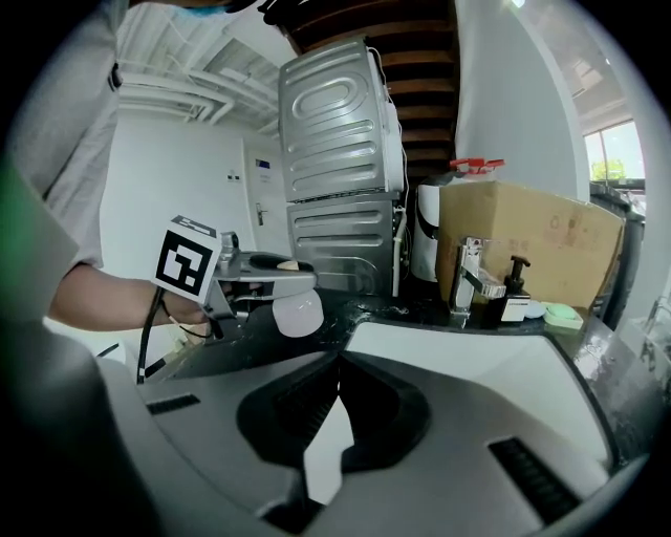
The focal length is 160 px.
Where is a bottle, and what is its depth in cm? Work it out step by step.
Position in the image: (296, 312)
Opposite edges: (276, 322), (322, 308)
Size in pixels = sqrt((322 - 276)^2 + (322 - 308)^2) = 48 px
Actual size: about 7.2 cm
Distance = focal length * actual size / size in pixels = 160 * 7.2 / 48 = 24.0 cm
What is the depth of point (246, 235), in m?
1.972
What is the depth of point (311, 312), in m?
0.229
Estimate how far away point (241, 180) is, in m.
1.759
